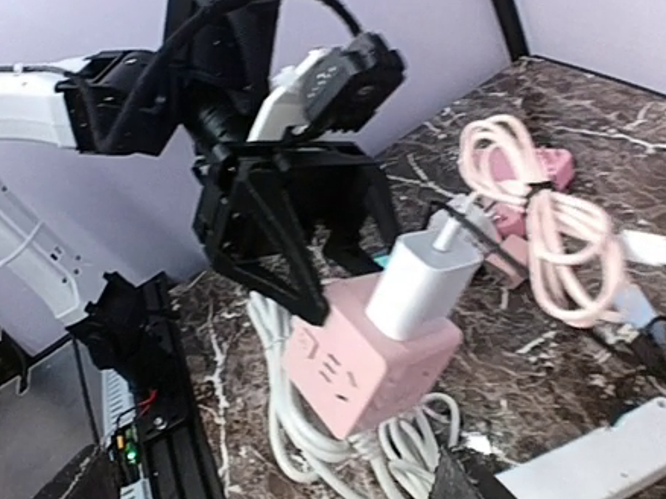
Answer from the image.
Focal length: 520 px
### What depth does the camera see point (239, 178) at? Give it in centimetres. Leave out the unit.
25.1

### What depth does the camera see point (195, 308) at? Give it in centimetres. Leave out the unit.
69.3

### What depth does the camera see point (452, 61) at? Give it in centimetres. Leave out the unit.
82.5

